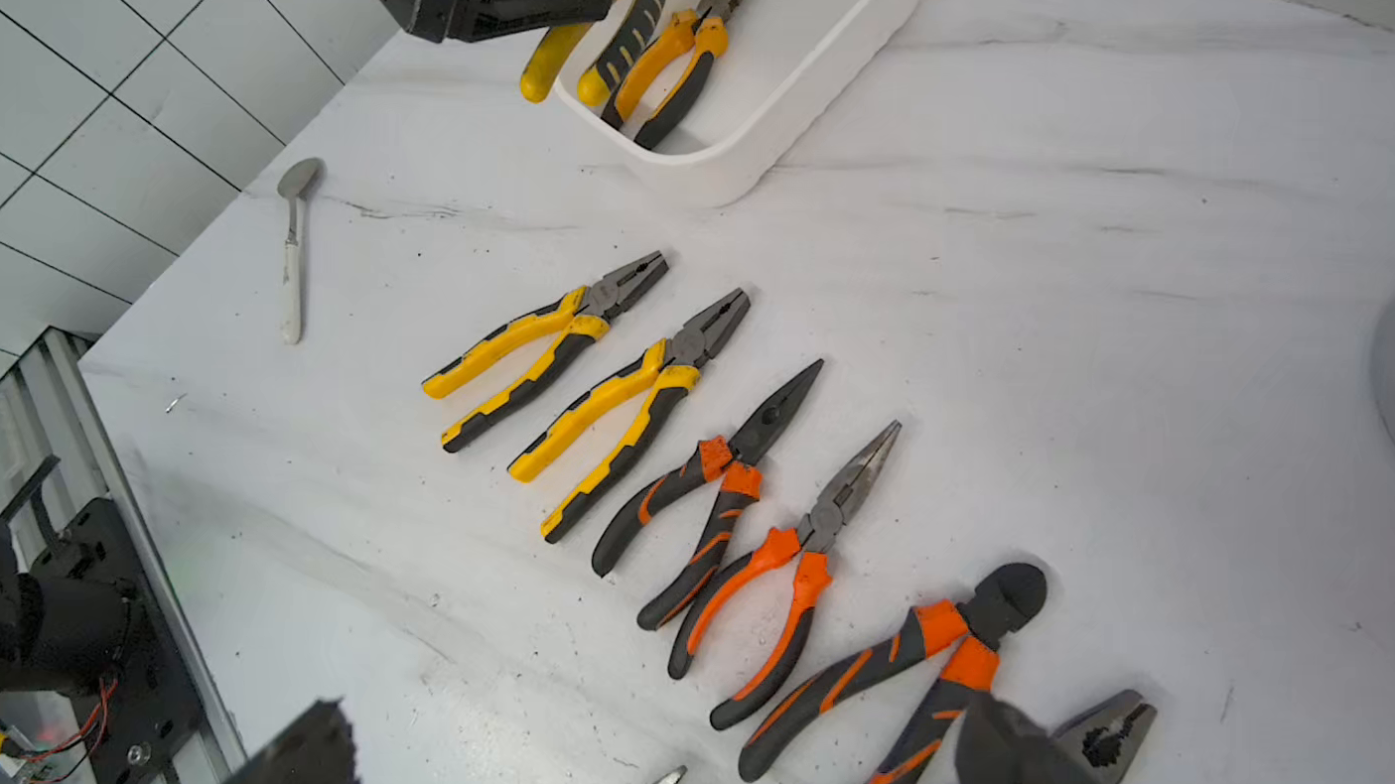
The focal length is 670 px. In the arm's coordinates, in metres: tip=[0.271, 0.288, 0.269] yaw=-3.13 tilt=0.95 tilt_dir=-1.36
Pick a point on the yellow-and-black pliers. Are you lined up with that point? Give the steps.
Yellow-and-black pliers: at (585, 308)
Where the gripper would land, going straight down: (803, 726)
Offset right in the picture ≈ -0.118 m
Offset up in the picture ≈ 0.219 m
Picture right, in the arm's axes = (cos(yaw), sin(yaw)) = (cos(-3.13), sin(-3.13)) = (-1.000, -0.012)
Picture up, in the arm's axes = (-sin(yaw), cos(yaw)) = (0.012, -1.000)
Move = offset right × picture right + offset up × picture up = -0.118 × (-1.000, -0.012) + 0.219 × (0.012, -1.000) = (0.121, -0.218) m
New position = tip + move = (0.271, 0.288) + (0.121, -0.218) = (0.392, 0.070) m
Length of the move = √(0.121² + (-0.218)²) = 0.249 m
Lined up (within 0.02 m)? 0.249 ≥ 0.02, so no
